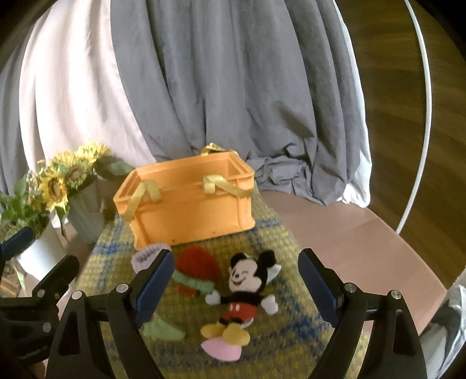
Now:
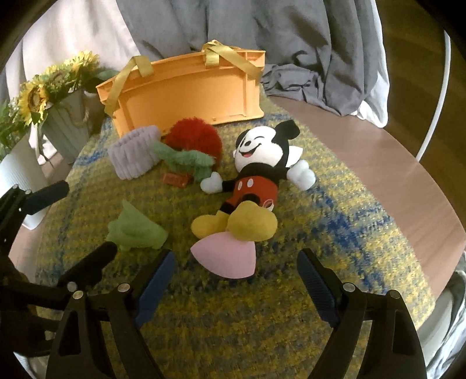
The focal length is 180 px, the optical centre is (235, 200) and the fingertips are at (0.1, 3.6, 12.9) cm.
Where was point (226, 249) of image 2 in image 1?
[222, 347]
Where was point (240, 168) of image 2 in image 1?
[232, 290]
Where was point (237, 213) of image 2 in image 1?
[227, 331]
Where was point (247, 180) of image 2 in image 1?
[235, 304]
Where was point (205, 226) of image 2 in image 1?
[209, 332]
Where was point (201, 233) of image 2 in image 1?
[207, 335]
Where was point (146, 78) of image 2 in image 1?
[156, 202]
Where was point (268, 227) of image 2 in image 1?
[245, 340]
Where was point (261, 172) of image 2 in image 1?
[245, 300]
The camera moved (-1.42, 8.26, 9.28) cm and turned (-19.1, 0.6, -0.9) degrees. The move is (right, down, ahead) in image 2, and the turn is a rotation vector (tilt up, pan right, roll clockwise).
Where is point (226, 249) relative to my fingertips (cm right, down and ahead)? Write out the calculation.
Match in image 1: (222, 347)
Lens distortion: too large to triangulate
Depth ≈ 12.3 cm
Right of the camera = (x − centre x) × depth / focal length = (226 − 235) × 12.3 / 180 = -0.6 cm
Down from the camera = (y − centre y) × depth / focal length = (249 − 200) × 12.3 / 180 = 3.3 cm
From the fingertips = (right, down, depth) − fingertips = (-0.6, 3.3, 12.3) − (0.1, 3.6, 12.9) = (-0.7, -0.3, -0.6) cm
Between the fingers? yes
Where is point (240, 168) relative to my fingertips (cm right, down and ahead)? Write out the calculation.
Match in image 1: (232, 290)
Lens distortion: too large to triangulate
Depth ≈ 18.8 cm
Right of the camera ≈ 0.4 cm
Down from the camera ≈ -3.5 cm
From the fingertips = (right, down, depth) − fingertips = (0.4, -3.5, 18.8) − (0.1, 3.6, 12.9) = (0.3, -7.1, 5.9) cm
Between the fingers? no
